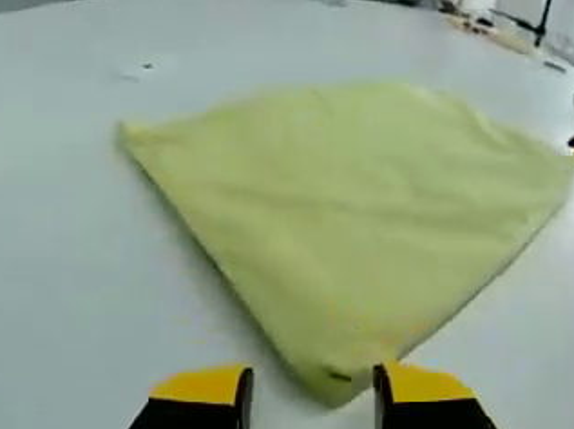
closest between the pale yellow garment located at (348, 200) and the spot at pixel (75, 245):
spot at pixel (75, 245)
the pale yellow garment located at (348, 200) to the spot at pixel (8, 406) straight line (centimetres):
19.4
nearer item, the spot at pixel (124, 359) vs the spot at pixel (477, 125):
spot at pixel (124, 359)
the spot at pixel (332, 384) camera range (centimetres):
12.5
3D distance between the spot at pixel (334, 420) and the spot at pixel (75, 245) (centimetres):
13.6
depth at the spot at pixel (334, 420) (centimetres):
12.0
